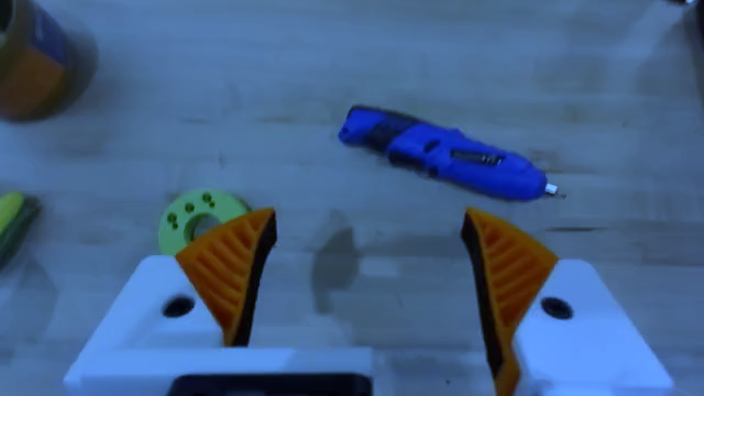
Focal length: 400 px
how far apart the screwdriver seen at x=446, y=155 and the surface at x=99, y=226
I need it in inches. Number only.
13.9

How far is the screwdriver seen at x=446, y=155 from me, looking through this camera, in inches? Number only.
14.9

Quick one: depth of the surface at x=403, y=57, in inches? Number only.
17.6

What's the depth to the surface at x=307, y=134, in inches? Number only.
16.8

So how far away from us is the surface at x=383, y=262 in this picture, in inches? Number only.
15.9

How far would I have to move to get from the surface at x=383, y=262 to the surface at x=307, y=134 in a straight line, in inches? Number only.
6.1

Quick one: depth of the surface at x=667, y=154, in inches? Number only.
16.8

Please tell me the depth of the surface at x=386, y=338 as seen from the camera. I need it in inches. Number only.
15.3

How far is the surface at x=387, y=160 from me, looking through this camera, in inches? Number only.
16.6

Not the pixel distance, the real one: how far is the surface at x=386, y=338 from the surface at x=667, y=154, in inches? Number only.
13.9

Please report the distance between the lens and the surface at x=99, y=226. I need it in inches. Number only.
16.0

